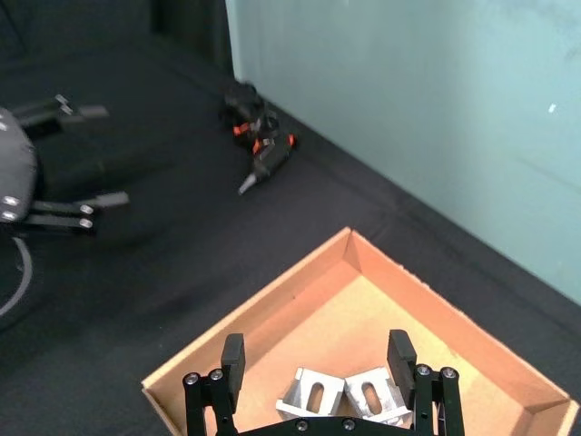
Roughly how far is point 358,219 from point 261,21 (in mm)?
715

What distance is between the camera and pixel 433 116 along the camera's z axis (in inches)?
25.50

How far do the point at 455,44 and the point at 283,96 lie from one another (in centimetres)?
48.3

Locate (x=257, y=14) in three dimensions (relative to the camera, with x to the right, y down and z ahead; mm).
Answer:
(-81, -507, 883)

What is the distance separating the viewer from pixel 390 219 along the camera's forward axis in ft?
1.26

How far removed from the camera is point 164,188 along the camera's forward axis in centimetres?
38.9

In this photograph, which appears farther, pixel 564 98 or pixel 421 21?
pixel 421 21

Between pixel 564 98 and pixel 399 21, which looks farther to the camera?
pixel 399 21

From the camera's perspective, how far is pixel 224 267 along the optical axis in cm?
32.8

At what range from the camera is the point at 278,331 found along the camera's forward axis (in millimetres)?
289

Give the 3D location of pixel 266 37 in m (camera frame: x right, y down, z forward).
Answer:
(-0.059, -0.457, 0.897)

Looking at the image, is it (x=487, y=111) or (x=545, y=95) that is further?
(x=487, y=111)

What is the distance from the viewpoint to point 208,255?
33.5 centimetres

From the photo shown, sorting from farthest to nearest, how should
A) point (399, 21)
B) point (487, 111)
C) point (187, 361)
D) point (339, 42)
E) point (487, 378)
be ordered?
1. point (339, 42)
2. point (399, 21)
3. point (487, 111)
4. point (487, 378)
5. point (187, 361)

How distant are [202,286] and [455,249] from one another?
0.823 feet

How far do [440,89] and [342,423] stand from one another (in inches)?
24.79

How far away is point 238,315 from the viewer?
25.5 cm

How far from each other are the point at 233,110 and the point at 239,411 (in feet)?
1.08

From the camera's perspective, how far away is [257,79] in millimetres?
1008

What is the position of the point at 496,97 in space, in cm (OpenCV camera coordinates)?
(32.1, -18.9, 55.2)

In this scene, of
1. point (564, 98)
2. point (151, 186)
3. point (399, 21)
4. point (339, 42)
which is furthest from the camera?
point (339, 42)

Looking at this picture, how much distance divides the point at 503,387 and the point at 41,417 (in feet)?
1.09

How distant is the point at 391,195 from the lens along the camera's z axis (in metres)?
0.41
